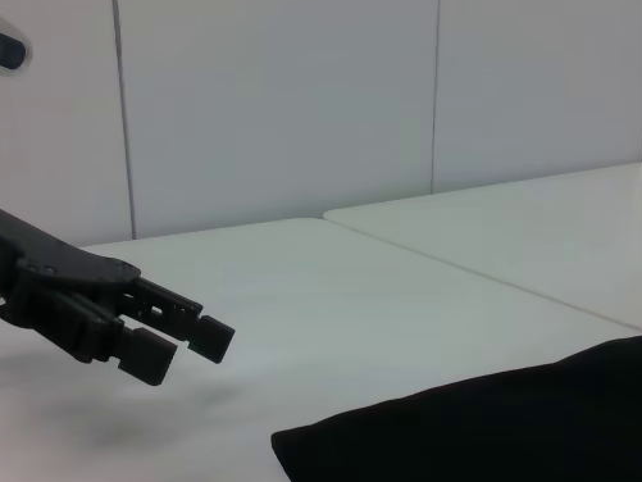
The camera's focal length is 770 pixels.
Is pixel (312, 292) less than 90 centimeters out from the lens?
Yes.
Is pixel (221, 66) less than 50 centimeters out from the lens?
No.
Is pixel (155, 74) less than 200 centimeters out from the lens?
Yes.
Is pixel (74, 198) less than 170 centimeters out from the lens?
Yes.
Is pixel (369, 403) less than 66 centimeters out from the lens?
Yes.
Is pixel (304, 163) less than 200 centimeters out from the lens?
Yes.
